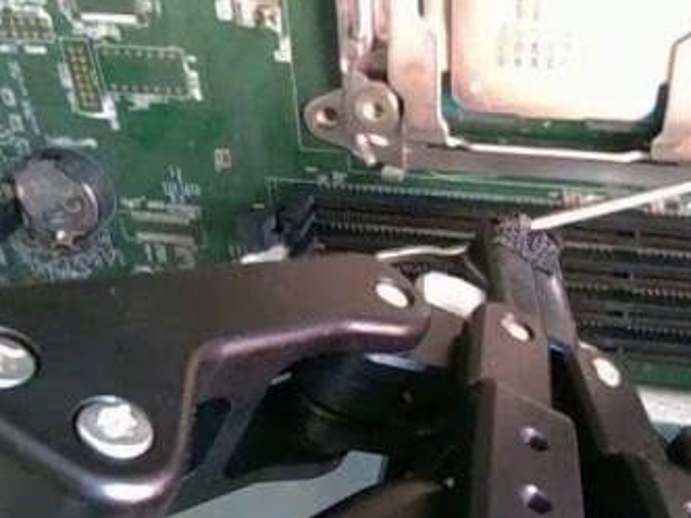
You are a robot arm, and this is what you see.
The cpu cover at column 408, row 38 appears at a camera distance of 6.2 inches.
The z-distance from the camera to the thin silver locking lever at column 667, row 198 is 6.5 inches.
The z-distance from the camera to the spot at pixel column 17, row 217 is 8.5 inches.
